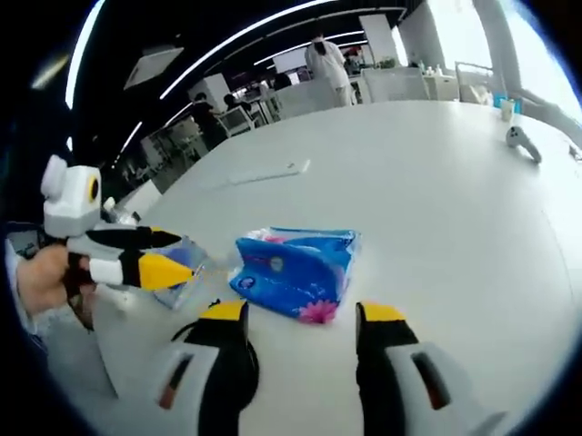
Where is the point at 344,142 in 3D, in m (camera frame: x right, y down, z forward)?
(0.110, -0.191, 0.428)

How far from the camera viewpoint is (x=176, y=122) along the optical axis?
4336 mm

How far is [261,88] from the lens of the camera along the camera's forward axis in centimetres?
285.6

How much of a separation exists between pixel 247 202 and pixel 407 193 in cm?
28.4

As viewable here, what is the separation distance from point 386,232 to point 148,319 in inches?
15.36

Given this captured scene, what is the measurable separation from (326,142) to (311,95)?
109.8cm

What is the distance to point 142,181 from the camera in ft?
13.300

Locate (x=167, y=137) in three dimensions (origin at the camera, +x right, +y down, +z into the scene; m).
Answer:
(-3.916, -2.480, 4.298)

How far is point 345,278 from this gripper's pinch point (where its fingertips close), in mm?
42

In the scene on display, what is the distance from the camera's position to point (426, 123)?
15.56 inches

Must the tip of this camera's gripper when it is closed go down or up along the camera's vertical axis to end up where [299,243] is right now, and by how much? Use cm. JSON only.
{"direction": "up", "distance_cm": 3.0}

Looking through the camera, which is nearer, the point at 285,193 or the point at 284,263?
the point at 284,263

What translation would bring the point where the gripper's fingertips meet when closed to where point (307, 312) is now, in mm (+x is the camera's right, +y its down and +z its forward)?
(-3, 29, 32)

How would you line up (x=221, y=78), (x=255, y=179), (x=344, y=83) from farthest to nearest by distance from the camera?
(x=221, y=78) → (x=344, y=83) → (x=255, y=179)

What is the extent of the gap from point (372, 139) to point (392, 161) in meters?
0.124

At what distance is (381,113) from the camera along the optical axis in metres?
0.535

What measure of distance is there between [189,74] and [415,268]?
603.5 cm

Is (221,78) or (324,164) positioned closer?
(324,164)

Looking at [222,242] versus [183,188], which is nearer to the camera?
[222,242]

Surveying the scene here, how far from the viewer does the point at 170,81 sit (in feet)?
9.837

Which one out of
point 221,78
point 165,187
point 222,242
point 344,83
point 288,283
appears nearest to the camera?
point 288,283

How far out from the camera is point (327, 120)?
2.069 ft

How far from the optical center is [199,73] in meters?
3.631

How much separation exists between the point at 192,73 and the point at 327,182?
585.5 cm

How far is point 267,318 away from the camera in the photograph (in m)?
0.176

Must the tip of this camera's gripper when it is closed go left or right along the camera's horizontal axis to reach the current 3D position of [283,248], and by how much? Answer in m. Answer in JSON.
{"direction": "left", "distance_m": 0.028}

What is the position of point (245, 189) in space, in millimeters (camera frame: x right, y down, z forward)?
(-120, -70, 410)
